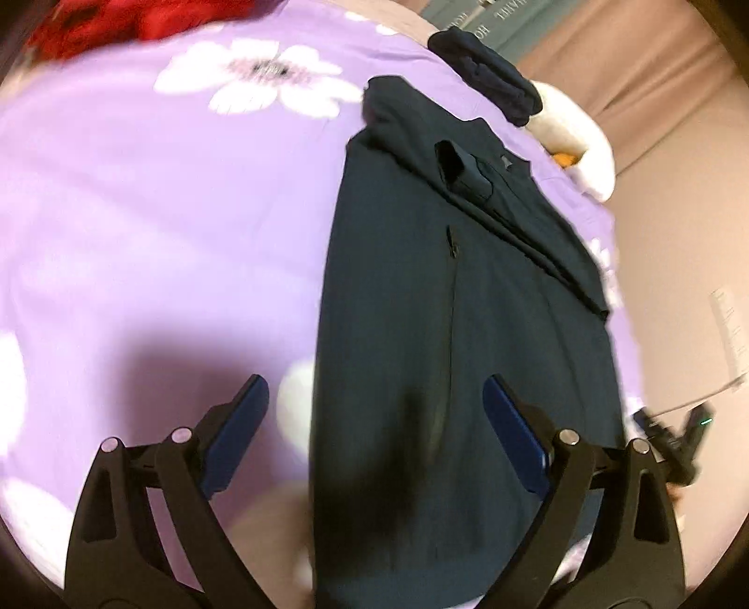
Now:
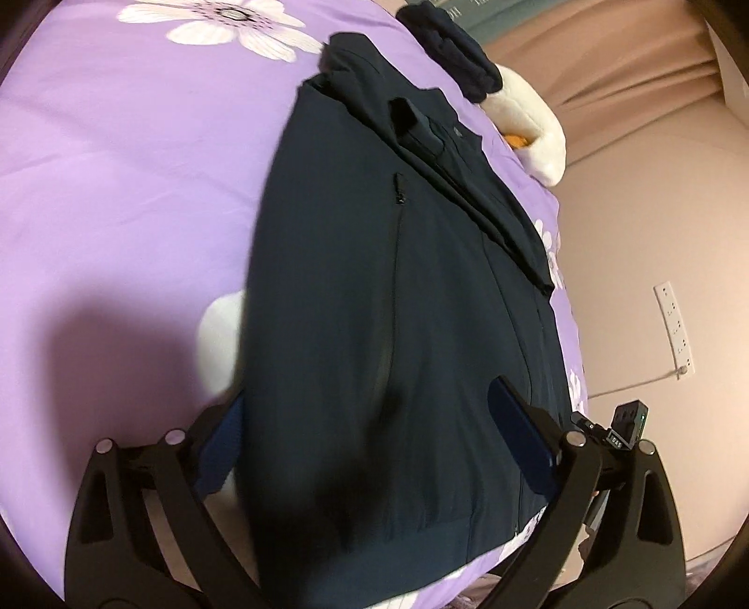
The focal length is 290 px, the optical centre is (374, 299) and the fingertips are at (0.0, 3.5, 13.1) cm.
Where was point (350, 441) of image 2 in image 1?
[409, 481]
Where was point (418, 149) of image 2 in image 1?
[469, 194]
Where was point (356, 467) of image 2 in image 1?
[412, 503]
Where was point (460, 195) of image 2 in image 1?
[513, 234]
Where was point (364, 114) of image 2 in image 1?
[412, 165]
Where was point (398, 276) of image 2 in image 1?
[454, 331]
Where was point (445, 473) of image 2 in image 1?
[493, 508]
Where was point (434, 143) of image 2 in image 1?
[483, 185]
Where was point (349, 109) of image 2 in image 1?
[398, 161]
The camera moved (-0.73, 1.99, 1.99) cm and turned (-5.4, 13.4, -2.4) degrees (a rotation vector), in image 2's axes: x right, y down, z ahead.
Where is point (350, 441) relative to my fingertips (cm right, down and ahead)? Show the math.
Same point in image 1: (409, 481)
Lens distortion: too large to triangulate
Estimated depth ~ 12.6 cm
Right of the camera ~ -1.1 cm
Down from the camera ~ 6.8 cm
Offset = (right, down, depth) - fingertips = (-1.1, 6.8, 12.6) - (0.0, 3.5, 13.1) = (-1.1, 3.3, -0.5) cm
Is that point where the fingertips would close? no
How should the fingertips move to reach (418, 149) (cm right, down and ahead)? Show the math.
Same point in image 1: (469, 194)
Lens distortion: too large to triangulate
Estimated depth ~ 27.4 cm
Right of the camera ~ 4.7 cm
Down from the camera ~ -15.8 cm
Offset = (right, down, depth) - fingertips = (4.7, -15.8, 27.4) - (0.0, 3.5, 13.1) = (4.7, -19.3, 14.3) cm
Is that point where the fingertips would close? no
